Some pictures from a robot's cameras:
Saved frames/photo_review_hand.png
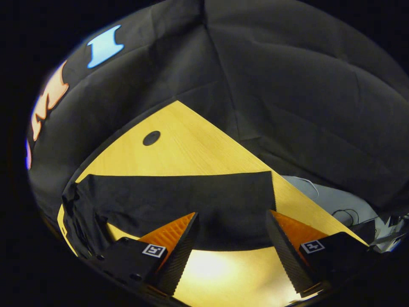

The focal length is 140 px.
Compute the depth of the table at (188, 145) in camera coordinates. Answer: 0.264 metres
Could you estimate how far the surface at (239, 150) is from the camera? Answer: 0.220 metres
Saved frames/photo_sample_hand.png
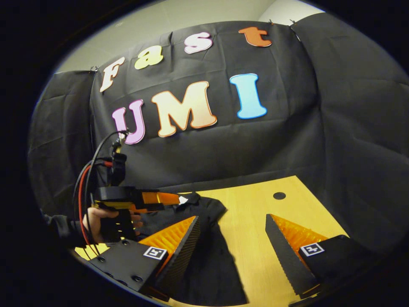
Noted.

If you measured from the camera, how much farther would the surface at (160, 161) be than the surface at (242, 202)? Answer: 0.370 metres
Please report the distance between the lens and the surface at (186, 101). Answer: 0.751 metres
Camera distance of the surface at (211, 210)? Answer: 0.463 metres
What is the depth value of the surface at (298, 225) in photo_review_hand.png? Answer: 0.080 metres
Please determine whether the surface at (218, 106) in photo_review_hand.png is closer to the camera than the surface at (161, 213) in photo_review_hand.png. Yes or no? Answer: no
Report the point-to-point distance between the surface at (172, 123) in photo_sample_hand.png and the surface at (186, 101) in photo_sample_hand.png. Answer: 0.162 metres
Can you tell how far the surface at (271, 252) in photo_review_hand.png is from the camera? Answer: 0.108 metres
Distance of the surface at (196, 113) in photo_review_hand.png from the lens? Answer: 0.341 metres
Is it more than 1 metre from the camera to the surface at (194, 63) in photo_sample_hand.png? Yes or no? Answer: no
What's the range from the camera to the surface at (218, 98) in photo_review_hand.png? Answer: 0.753 metres
